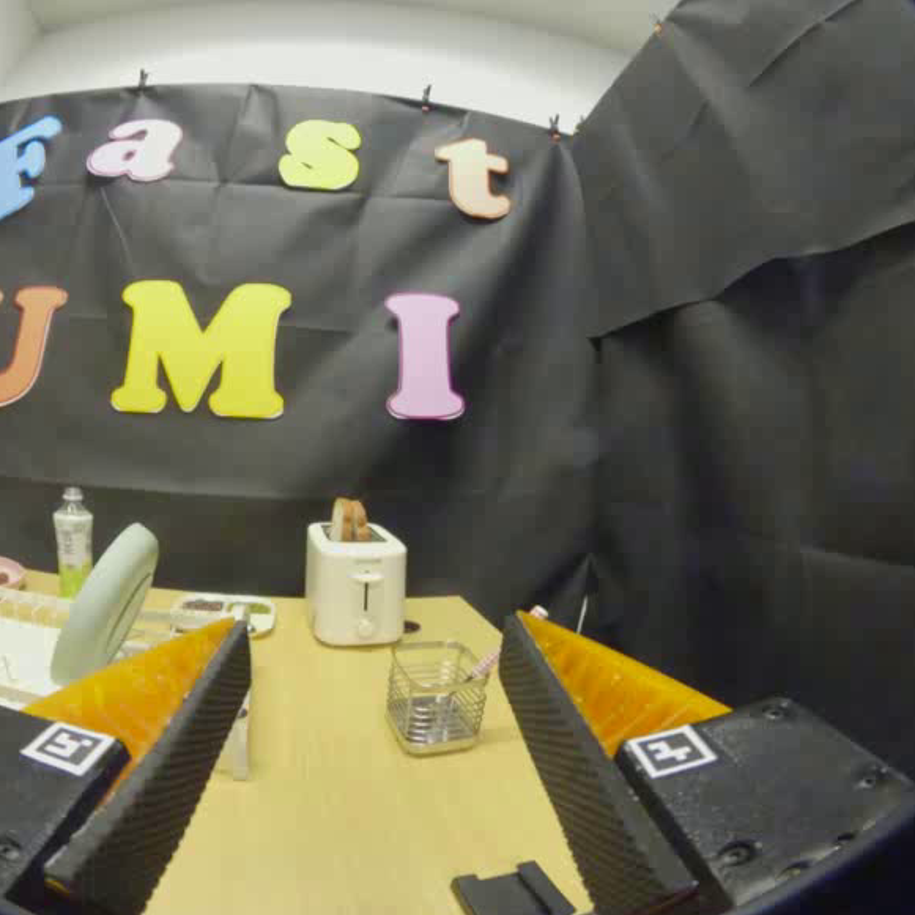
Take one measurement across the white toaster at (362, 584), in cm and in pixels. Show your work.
True size ≈ 13.2 cm
Opposite edges: (306, 584), (405, 584)
Size in the image = 405 − 306 = 99 px
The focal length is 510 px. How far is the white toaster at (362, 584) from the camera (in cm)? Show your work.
Distance from the camera = focal length × true size / size in the image = 510 × 13.2 / 99 = 68.0 cm
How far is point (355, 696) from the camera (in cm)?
47.0
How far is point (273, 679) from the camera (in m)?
0.499
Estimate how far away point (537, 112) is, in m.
1.190
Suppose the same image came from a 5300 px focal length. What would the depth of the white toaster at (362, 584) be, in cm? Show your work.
Distance from the camera = focal length × true size / size in the image = 5300 × 13.2 / 99 = 706.7 cm
